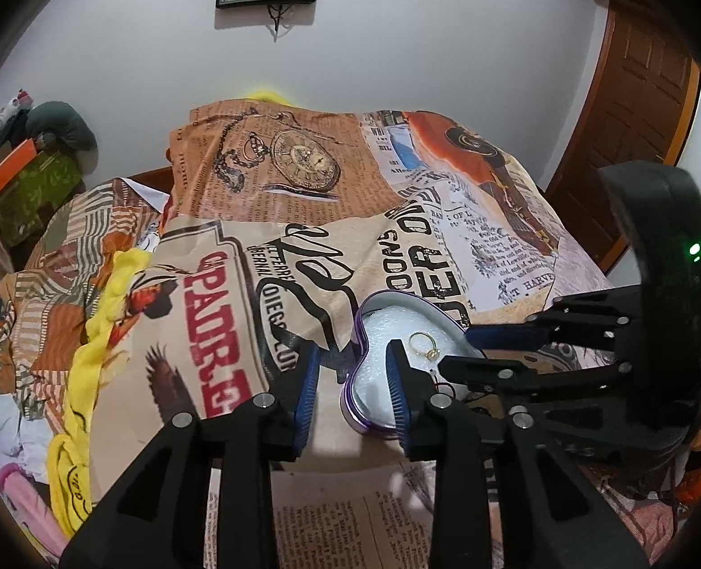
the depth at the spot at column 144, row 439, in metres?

0.136 m

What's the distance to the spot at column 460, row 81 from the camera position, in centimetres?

108.4 cm

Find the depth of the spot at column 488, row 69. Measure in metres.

1.025 m

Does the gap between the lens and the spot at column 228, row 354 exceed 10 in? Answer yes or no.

no

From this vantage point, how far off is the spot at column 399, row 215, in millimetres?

306 mm

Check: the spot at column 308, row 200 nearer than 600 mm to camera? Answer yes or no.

yes

